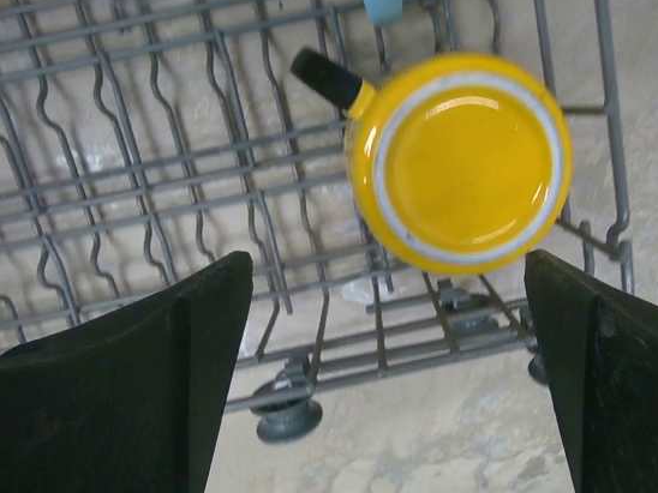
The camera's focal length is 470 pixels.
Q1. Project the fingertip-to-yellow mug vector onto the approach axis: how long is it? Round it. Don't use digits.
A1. Four centimetres

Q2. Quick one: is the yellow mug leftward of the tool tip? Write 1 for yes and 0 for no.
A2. 0

